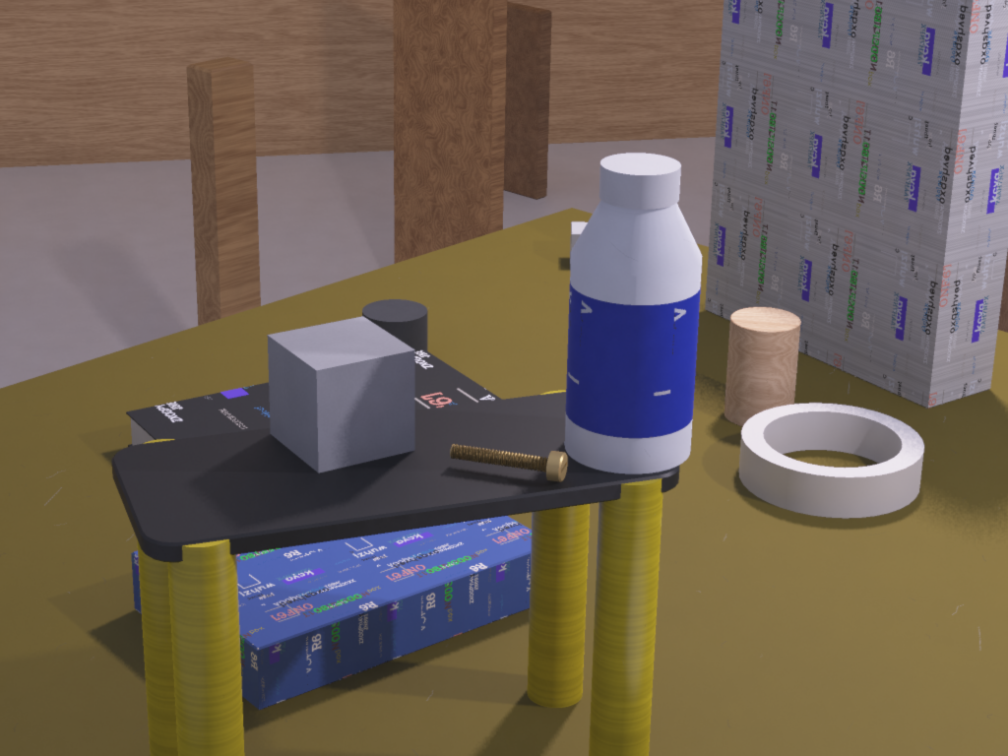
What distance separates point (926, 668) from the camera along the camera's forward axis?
0.889 metres

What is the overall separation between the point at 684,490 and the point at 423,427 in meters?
0.311

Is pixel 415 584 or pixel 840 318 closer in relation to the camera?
pixel 415 584

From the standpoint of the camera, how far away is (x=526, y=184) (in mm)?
4247

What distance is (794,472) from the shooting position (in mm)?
1029

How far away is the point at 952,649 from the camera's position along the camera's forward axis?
90.6cm

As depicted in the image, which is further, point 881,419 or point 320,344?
point 881,419

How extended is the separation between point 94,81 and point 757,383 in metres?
3.482

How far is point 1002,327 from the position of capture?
234.2 centimetres

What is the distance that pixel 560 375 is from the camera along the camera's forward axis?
120.9 cm

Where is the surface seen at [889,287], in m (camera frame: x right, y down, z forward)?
(0.234, -0.055, 1.175)

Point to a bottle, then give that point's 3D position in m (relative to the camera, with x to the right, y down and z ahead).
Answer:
[633,322], at (0.048, -0.021, 0.719)

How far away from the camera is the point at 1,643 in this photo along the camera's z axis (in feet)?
2.937

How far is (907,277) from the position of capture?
3.809 ft

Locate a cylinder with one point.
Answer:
[761, 361]

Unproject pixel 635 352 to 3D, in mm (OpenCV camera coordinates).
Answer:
(49, -9, 724)

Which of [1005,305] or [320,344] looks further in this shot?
[1005,305]

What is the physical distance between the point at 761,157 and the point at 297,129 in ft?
11.037

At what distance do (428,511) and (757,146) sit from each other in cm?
59.9
